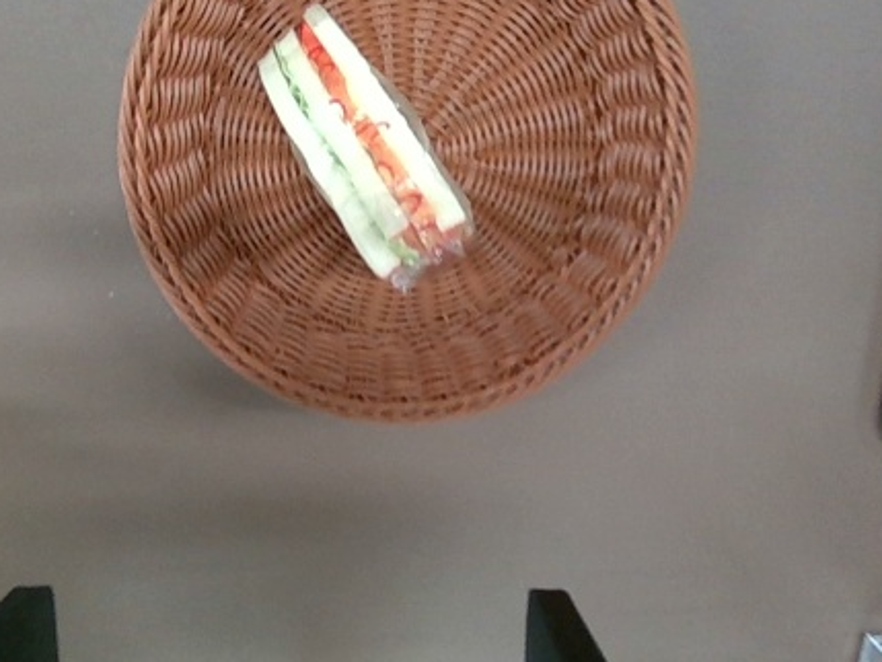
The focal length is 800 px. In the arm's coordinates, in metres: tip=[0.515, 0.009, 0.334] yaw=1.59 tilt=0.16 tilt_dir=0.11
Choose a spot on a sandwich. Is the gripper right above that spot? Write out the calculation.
Sandwich: at (362, 142)
Going straight down, the gripper lands at: (324, 261)
Error right in the picture ~ 0.020 m
Error up in the picture ~ 0.074 m
Picture right, in the arm's axes = (cos(yaw), sin(yaw)) = (cos(1.59), sin(1.59)) = (-0.019, 1.000)
Picture up, in the arm's axes = (-sin(yaw), cos(yaw)) = (-1.000, -0.019)
Move = error right * picture right + error up * picture up = 0.020 * (-0.019, 1.000) + 0.074 * (-1.000, -0.019) = (-0.074, 0.019) m
Goal = tip + move = (0.515, 0.009) + (-0.074, 0.019) = (0.441, 0.028) m
Distance to move = sqrt((-0.074)**2 + 0.019**2) = 0.076 m
Lined up (within 0.02 m)? 0.076 >= 0.02, so no
